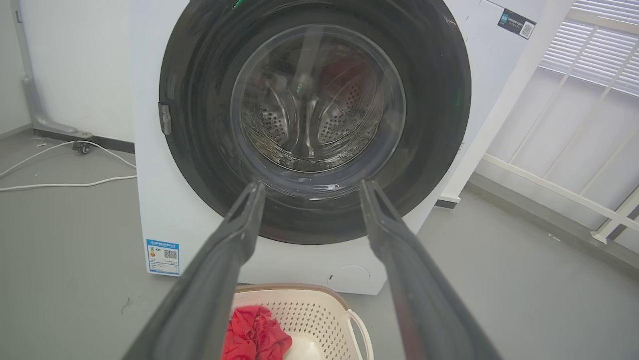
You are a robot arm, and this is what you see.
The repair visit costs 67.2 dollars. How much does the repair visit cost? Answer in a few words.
67.2 dollars
From the camera, how far is point (582, 189)?
1420mm
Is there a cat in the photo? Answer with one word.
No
Say the depth of point (256, 132).
477mm
Point (455, 195) is how far from the white railing @ (586, 124)?
919mm
What depth would a depth sensor at the camera report for the white railing @ (586, 124)?
1346mm
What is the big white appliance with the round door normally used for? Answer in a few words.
Washing clothes
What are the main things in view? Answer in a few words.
Washing machine, basket, red cloth, railing, cable
